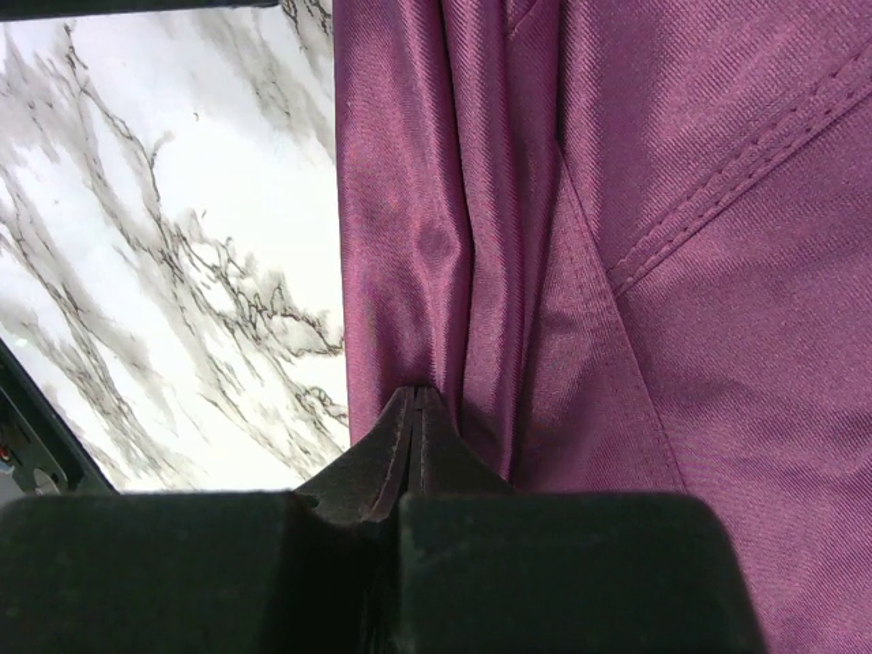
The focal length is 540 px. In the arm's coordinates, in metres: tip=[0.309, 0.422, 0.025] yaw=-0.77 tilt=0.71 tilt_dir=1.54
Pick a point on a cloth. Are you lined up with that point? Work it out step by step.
Cloth: at (606, 198)
Where the gripper would land if lowered straight down: (431, 389)
Error right in the image: about 0.046 m
Error up in the image: about 0.057 m
Image right, in the arm's axes = (cos(yaw), sin(yaw)) = (cos(-0.77), sin(-0.77)) = (0.718, -0.696)
Image up, in the arm's axes = (-sin(yaw), cos(yaw)) = (0.696, 0.718)
Move = error right * image right + error up * image up = 0.046 * (0.718, -0.696) + 0.057 * (0.696, 0.718) = (0.073, 0.009) m
New position = tip + move = (0.309, 0.422) + (0.073, 0.009) = (0.382, 0.431) m
Length of the move = sqrt(0.073^2 + 0.009^2) = 0.074 m
Lined up (within 0.02 m)? 0.074 >= 0.02, so no
